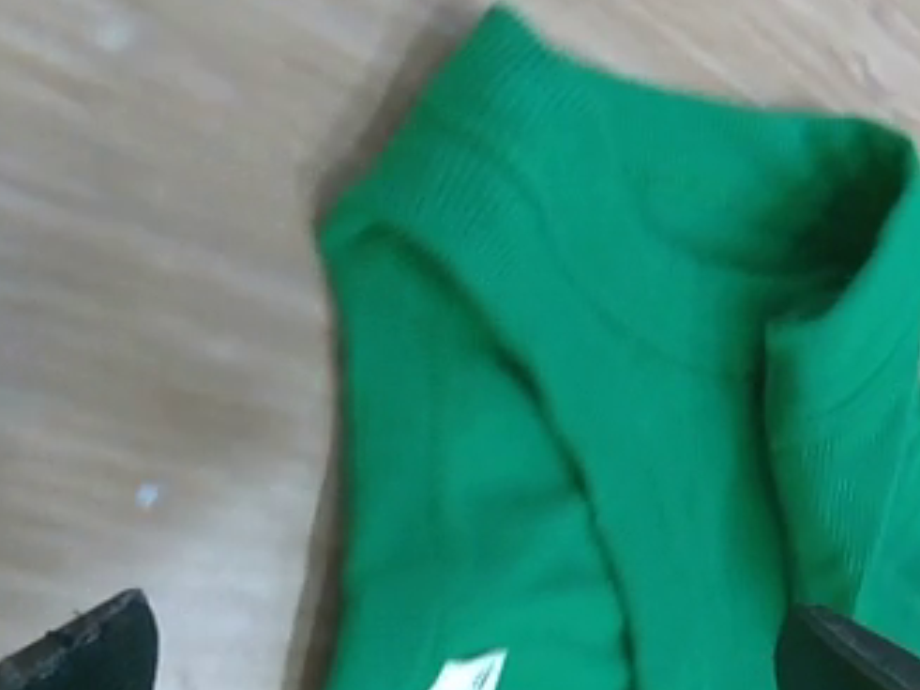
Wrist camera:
- how far in front of the tool tip is the small white label at 468,682, along the approach
Give it in inches.
- 1.2 inches.
- In order to align with the green cloth at 637,302, should the arm translate left or right?
- Right.
- Lateral shift needed to align the end effector with the small white label at 468,682 in inches?
- 0.1 inches left.
- How far forward along the approach axis does the green cloth at 637,302 sit relative to the gripper's fingertips in inches?
- 3.8 inches.
